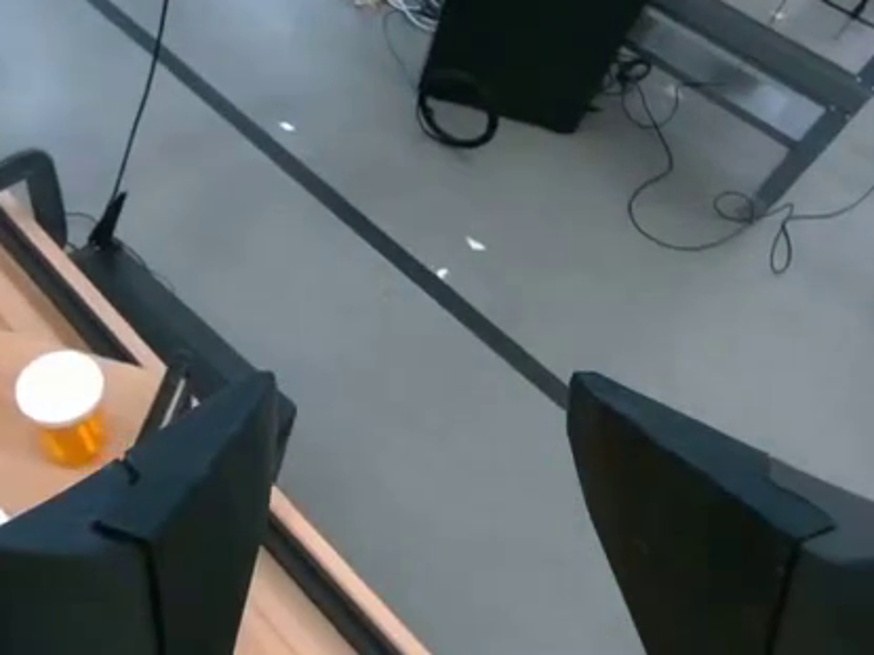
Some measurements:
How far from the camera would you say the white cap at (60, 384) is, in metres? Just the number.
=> 0.376
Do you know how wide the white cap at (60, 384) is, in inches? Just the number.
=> 1.7
